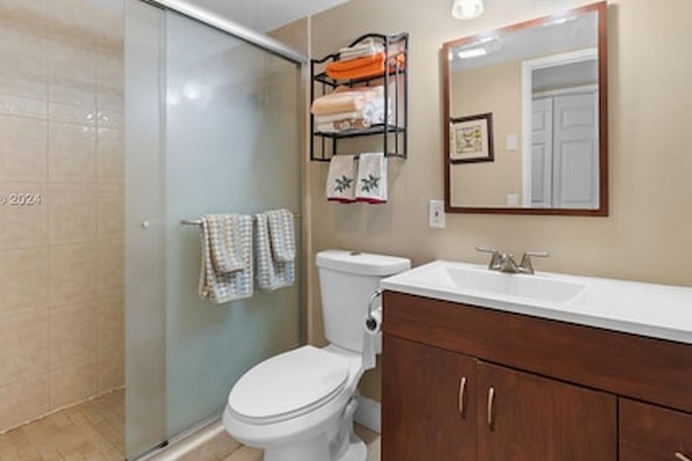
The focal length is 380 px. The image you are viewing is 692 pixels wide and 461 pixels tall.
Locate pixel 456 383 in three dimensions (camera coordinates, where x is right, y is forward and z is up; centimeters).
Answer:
(33, 116, -45)

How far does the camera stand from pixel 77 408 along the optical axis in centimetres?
210

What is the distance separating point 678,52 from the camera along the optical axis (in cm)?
115

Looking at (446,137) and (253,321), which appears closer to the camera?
(446,137)

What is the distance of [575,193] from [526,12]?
0.72 m

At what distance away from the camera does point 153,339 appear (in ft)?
5.21

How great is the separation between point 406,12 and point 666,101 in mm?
1100

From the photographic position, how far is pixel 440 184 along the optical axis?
167 cm

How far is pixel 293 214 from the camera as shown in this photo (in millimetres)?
2121

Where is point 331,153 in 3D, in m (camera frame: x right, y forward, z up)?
(-0.08, 2.05, 0.43)

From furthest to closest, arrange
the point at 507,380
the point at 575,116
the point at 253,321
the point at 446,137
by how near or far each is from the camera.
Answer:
the point at 253,321
the point at 446,137
the point at 575,116
the point at 507,380

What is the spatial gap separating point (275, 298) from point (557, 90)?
163 cm

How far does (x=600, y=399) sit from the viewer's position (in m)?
0.94

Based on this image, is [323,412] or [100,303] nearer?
[323,412]

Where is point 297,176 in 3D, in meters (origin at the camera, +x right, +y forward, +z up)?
(-0.28, 2.15, 0.32)

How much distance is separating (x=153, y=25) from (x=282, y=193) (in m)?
0.95

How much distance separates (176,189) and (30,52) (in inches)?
43.6

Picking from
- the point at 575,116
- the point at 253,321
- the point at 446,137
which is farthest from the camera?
the point at 253,321

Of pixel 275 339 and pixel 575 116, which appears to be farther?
pixel 275 339

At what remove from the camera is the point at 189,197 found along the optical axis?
1.63m

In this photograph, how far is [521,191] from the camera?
1.47m

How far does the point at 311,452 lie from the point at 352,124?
1.32 metres

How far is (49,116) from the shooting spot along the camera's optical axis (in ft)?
6.24
